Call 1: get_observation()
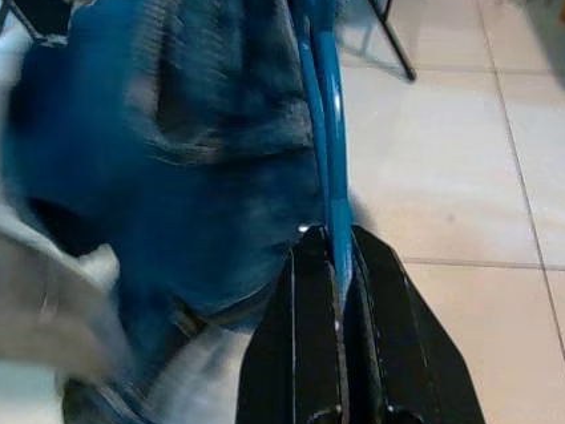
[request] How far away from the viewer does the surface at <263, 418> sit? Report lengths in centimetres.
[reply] 6.8 cm
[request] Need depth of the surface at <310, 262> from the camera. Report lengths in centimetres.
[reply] 8.8 cm
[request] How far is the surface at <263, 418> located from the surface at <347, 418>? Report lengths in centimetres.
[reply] 1.0 cm
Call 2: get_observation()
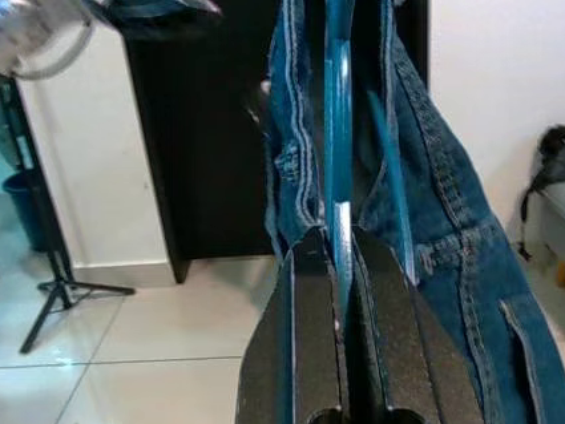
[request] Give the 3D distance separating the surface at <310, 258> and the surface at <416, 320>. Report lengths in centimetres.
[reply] 2.1 cm
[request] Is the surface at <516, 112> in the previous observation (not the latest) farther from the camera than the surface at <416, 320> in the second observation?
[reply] yes
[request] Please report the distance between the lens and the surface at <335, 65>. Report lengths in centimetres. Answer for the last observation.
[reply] 12.8 cm
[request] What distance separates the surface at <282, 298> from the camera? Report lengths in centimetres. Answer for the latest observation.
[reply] 8.5 cm
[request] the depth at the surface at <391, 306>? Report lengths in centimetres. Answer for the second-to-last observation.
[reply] 8.1 cm
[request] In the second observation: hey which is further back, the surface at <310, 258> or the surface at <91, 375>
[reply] the surface at <91, 375>
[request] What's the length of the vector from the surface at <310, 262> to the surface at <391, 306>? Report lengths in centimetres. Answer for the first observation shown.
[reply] 1.5 cm
